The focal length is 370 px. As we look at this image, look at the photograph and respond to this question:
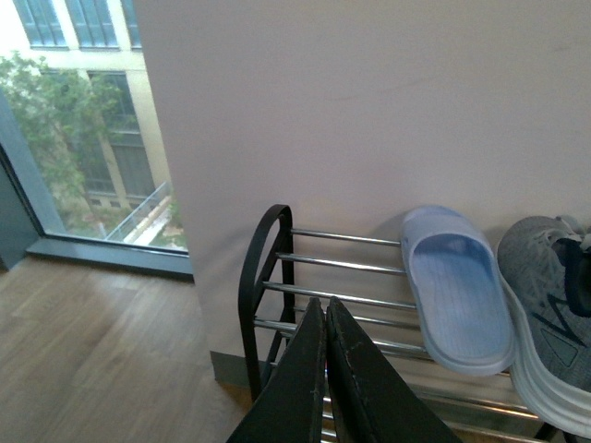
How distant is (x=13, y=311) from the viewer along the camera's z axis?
114.7 centimetres

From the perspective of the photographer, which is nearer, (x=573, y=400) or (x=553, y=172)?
(x=573, y=400)

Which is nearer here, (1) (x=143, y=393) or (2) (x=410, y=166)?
(2) (x=410, y=166)

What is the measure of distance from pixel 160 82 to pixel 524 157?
1.562 ft

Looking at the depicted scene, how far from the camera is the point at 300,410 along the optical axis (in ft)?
0.200

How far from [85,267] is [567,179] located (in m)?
1.415

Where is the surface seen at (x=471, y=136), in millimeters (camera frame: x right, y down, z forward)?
(214, -110, 446)

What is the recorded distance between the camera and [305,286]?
2.076ft

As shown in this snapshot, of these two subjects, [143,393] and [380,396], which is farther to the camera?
[143,393]

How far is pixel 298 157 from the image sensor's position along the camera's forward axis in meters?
0.509

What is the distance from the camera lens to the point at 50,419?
0.859 meters

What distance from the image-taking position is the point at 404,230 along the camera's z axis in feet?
1.545

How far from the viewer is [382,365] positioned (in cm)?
7.2

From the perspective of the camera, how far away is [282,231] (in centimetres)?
50.6

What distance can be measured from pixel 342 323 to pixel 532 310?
320 mm

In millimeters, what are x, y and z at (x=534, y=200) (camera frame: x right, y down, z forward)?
(308, -33, 471)

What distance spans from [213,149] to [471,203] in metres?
0.365
